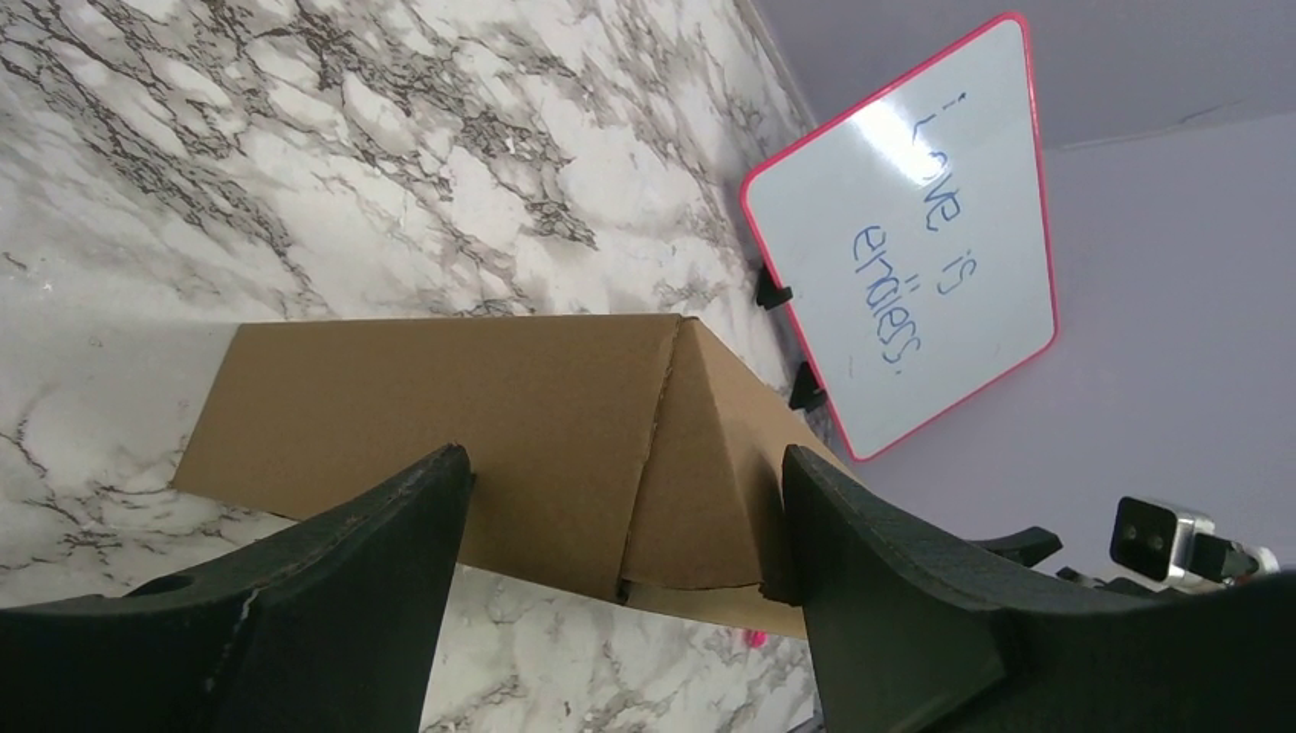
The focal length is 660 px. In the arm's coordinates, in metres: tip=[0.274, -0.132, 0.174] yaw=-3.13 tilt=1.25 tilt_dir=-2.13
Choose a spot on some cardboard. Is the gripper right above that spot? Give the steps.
Cardboard: at (622, 431)
Where the gripper would land: (622, 457)
Error right in the image ≈ -0.011 m
Error up in the image ≈ 0.006 m
Image right, in the arm's axes = (cos(yaw), sin(yaw)) = (cos(-3.13), sin(-3.13)) = (-1.000, -0.012)
Image up, in the arm's axes = (-sin(yaw), cos(yaw)) = (0.012, -1.000)
Move = error right · image right + error up · image up = -0.011 · (-1.000, -0.012) + 0.006 · (0.012, -1.000) = (0.011, -0.006) m
New position = tip + move = (0.274, -0.132) + (0.011, -0.006) = (0.285, -0.138) m
Distance to move = √(0.011² + (-0.006)²) = 0.013 m
Lined up (within 0.02 m)? 0.013 < 0.02, so yes
